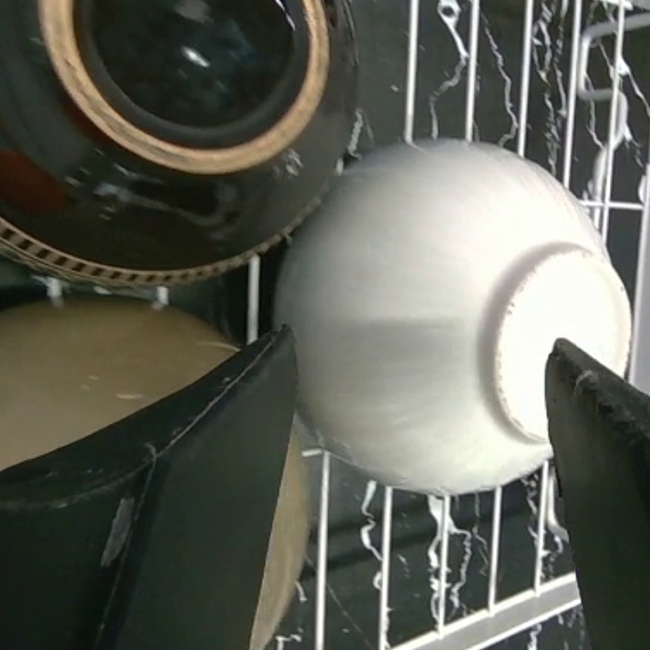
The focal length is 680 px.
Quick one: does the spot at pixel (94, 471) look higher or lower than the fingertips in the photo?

The spot at pixel (94, 471) is lower in the photo.

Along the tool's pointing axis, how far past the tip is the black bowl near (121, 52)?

Something like 24 millimetres.

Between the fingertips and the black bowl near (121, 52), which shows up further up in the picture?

The black bowl near (121, 52) is further up in the picture.

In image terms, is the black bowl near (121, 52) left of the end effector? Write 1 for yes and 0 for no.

1

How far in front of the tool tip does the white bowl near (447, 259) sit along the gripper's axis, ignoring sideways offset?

33 millimetres ahead.

